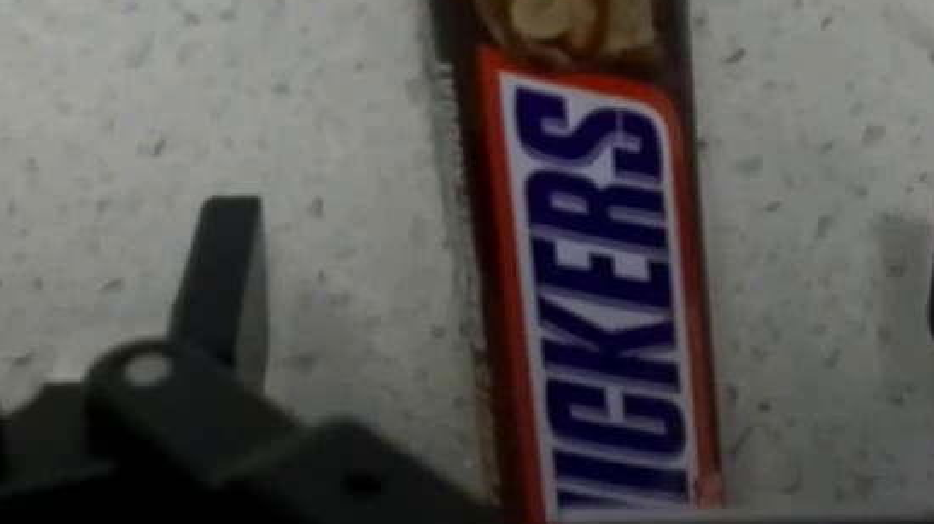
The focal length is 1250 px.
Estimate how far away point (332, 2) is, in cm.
17.0
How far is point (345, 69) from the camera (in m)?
0.171
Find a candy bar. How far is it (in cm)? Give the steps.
Pixel: (562, 81)
Edge pixels: (447, 190), (696, 172)
Apparent size = sqrt((696 - 447)**2 + (190 - 172)**2) = 250 px
Real size ~ 3.1 cm
Distance = focal length * real size / apparent size = 1250 * 3.1 / 250 = 15.5 cm
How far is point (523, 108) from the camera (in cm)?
15.2
